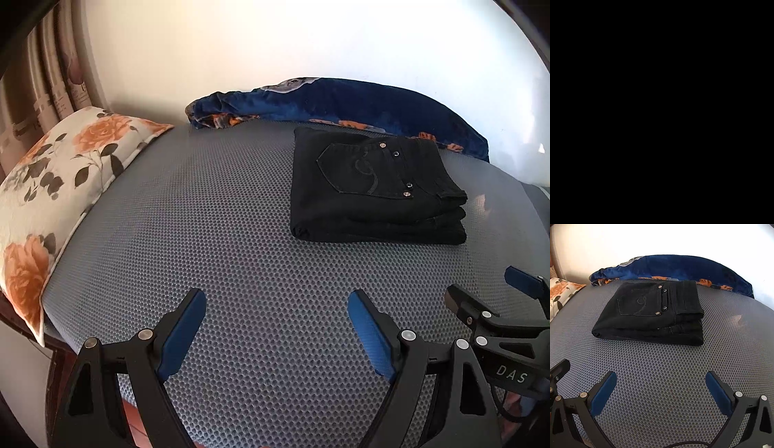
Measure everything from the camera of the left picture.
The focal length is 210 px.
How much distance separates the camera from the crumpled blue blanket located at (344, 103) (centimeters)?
approx. 37.5 cm
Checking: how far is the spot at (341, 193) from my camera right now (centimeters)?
approx. 25.0 cm
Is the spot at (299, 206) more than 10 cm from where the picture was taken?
yes
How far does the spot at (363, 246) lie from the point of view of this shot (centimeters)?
approx. 24.1 cm
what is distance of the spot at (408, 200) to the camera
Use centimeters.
approx. 22.8 cm
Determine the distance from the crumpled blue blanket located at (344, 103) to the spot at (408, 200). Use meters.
approx. 0.280 m
